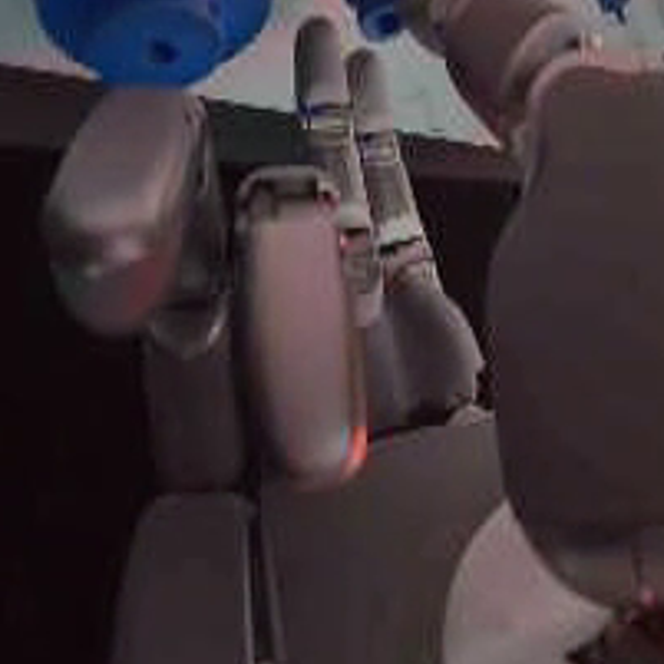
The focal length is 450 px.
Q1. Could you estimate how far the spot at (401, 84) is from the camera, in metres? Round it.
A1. 0.20 m

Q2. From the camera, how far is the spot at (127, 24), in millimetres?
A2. 90 mm

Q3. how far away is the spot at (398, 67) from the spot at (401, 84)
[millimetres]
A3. 17 mm

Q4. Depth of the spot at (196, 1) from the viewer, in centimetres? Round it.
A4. 9 cm

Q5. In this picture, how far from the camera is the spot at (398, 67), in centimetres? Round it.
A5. 18 cm

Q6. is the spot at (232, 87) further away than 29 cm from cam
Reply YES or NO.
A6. NO

